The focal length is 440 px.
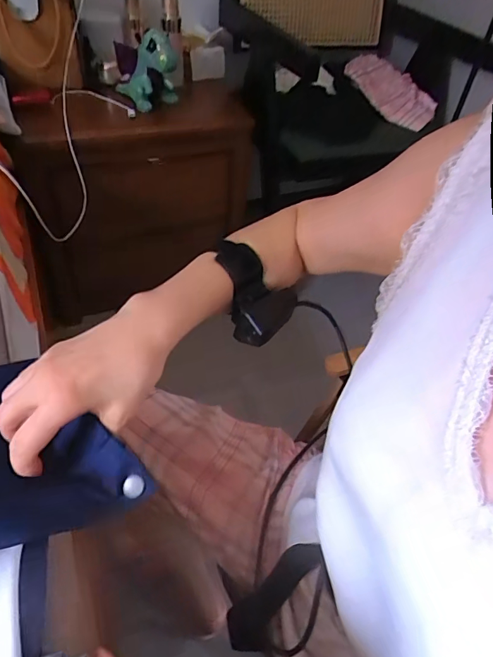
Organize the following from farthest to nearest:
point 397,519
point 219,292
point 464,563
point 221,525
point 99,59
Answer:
point 99,59
point 221,525
point 219,292
point 397,519
point 464,563

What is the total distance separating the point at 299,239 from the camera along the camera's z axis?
0.41 metres

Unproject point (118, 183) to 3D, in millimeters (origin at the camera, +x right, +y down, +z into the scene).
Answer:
(-270, -306, 926)

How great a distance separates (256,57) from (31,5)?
502 mm

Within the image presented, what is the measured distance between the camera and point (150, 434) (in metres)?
0.51

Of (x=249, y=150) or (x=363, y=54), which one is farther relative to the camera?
(x=363, y=54)

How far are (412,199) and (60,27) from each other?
2.704 ft

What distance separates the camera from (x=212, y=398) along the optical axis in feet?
5.29

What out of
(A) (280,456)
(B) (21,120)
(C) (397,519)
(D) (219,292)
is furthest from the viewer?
(B) (21,120)

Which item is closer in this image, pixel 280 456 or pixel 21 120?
pixel 280 456

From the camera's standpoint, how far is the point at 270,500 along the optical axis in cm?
49.3

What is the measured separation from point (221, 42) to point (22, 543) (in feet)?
3.63

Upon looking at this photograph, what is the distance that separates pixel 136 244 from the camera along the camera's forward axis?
3.267 ft

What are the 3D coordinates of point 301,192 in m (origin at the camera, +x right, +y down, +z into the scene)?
(0.133, -0.332, 1.070)

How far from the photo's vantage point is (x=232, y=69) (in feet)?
3.53

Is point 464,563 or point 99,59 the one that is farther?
point 99,59

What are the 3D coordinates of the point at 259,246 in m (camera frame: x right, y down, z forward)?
(0.012, -0.077, 0.409)

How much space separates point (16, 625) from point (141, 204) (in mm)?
843

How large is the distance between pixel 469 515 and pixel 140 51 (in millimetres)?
918

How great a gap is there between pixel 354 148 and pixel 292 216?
72.0cm

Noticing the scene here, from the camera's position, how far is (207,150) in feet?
3.06

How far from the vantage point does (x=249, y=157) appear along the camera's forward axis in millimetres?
982

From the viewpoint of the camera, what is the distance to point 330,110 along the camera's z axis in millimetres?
1063
